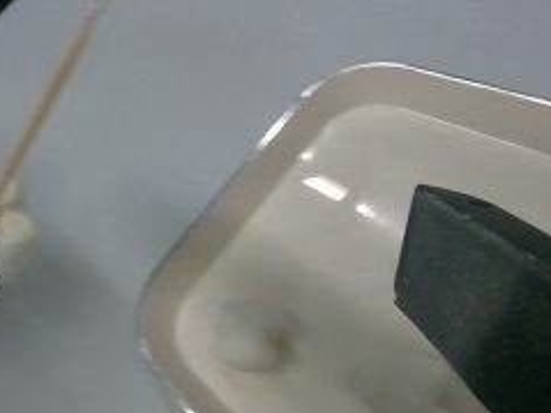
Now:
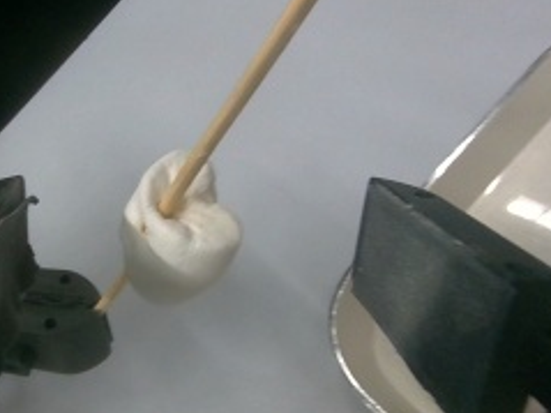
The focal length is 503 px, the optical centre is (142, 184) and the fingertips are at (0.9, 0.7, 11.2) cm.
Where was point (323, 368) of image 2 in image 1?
[130, 353]
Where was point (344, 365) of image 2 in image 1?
[148, 354]
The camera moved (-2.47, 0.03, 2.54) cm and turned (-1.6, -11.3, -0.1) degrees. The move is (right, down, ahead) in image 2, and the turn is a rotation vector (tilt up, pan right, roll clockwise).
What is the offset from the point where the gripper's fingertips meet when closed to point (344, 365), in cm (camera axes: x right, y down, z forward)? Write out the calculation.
In image 1: (148, 354)
Lens distortion: small
Corrected for the turn = (148, 354) rotated by (1.6, 11.3, 0.1) degrees = (248, 342)
Disparity in x = 248 - 344 = -96 px
Pixels from centre = 248 - 142 = 106 px
Depth = (focal length × move right - pixels from centre × move ahead) / disparity = (503 × (-2.47) - 106 × 2.54) / (-96) = (-1242.41 - 269.24) / (-96) = -1511.65 / (-96) = 15.7 cm
Right of the camera = (x - centre x) × depth / focal length = (344 - 142) × 15.7 / 503 = 6.3 cm
Down from the camera = (y - centre y) × depth / focal length = (365 - 184) × 15.7 / 503 = 5.6 cm
From the fingertips = (right, down, depth) - fingertips = (6.3, 5.6, 15.7) - (0.9, 0.7, 11.2) = (5.4, 4.9, 4.5) cm
Between the fingers? no
